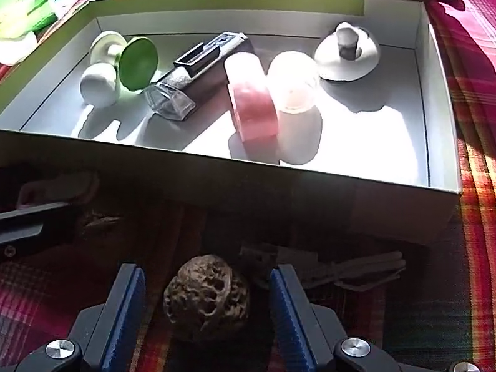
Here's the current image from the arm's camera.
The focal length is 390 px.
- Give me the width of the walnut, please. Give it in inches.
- roughly 1.1 in
